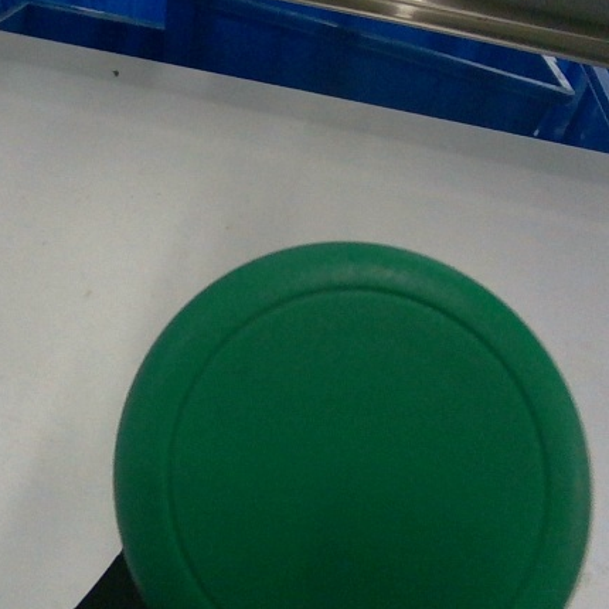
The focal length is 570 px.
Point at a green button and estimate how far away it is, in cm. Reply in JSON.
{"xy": [353, 466], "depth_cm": 6.6}
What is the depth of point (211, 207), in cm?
34.9
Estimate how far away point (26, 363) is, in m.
0.276
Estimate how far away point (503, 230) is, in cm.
36.1
